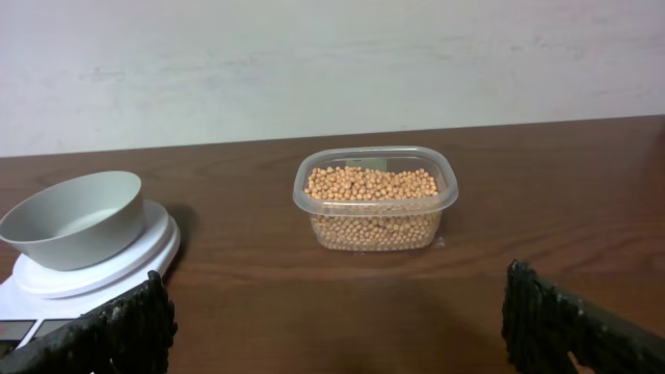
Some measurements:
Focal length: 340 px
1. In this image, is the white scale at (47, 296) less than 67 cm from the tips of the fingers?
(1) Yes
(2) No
(1) Yes
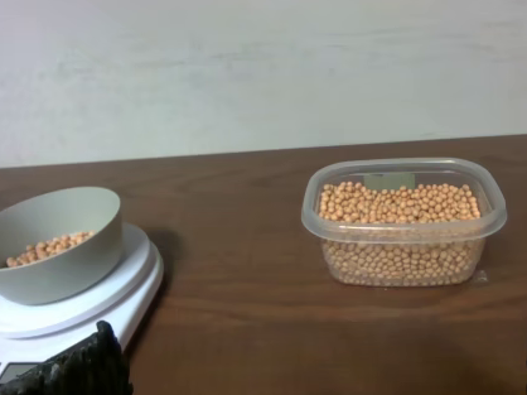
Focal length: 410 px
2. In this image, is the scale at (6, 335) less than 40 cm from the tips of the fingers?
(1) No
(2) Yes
(2) Yes
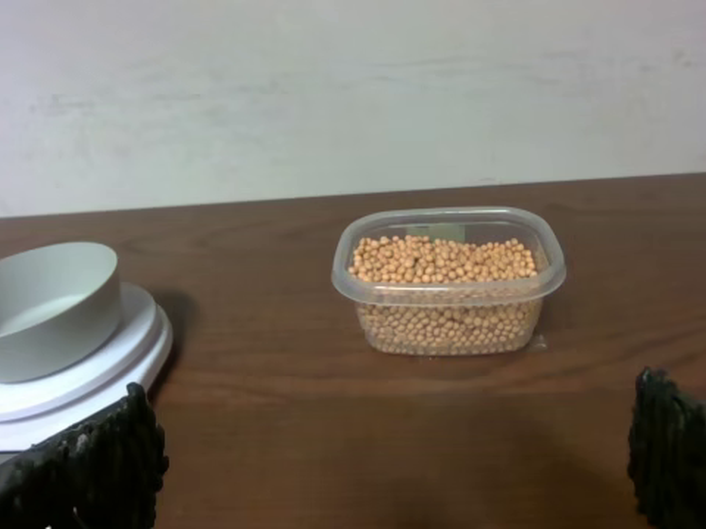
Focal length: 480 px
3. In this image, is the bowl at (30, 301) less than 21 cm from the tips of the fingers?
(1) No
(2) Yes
(1) No
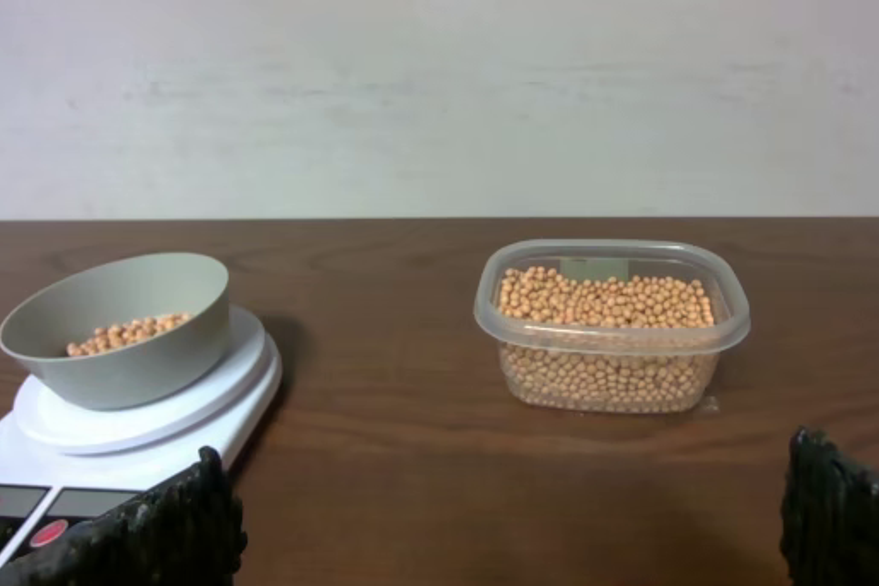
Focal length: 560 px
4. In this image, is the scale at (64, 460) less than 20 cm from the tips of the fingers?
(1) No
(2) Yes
(1) No
